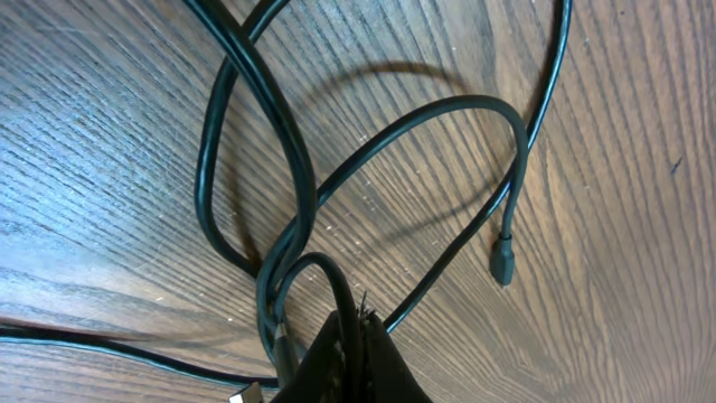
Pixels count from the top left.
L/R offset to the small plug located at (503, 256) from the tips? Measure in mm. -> I need to move sideways to line up with the small plug located at (503, 256), and the move is 79 millimetres right.
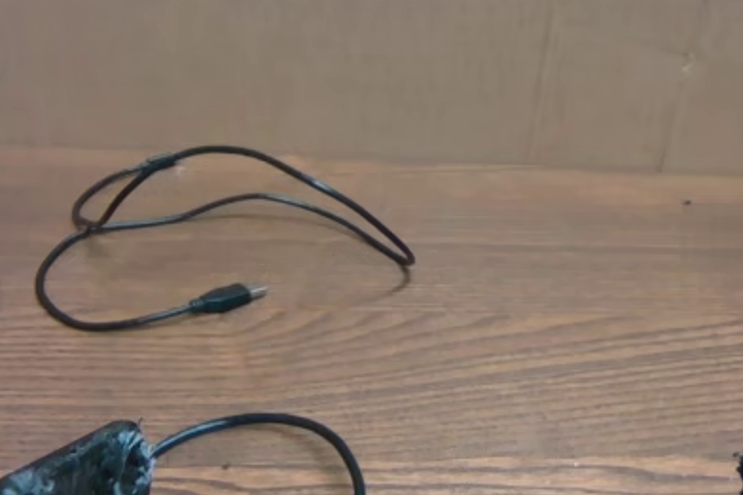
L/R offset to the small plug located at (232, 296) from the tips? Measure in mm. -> I need to move sideways to line up with the small plug located at (232, 296), and the move is 141 millimetres left.
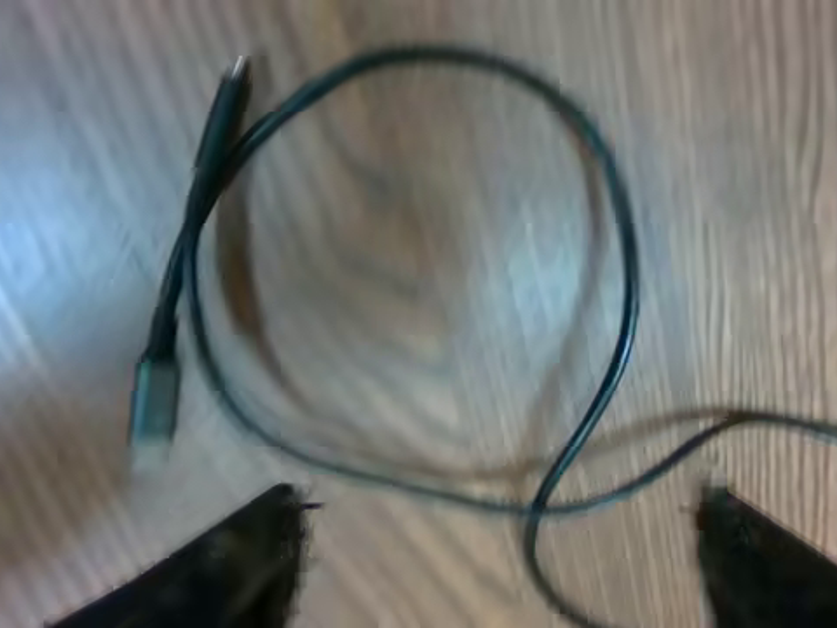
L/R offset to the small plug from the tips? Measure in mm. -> I need to move sideways to line up with the small plug, and the move is 102 millimetres left.
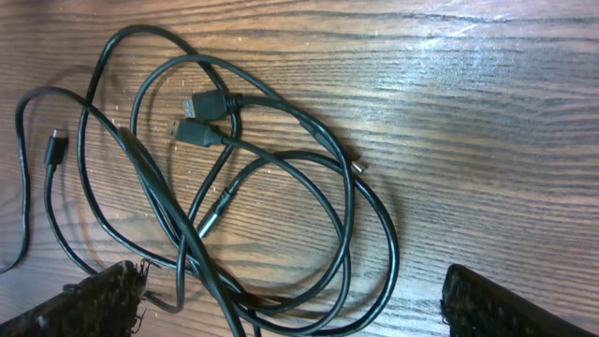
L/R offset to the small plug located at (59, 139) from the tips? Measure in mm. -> I need to move sideways to line up with the small plug located at (59, 139), and the move is 194 millimetres left.
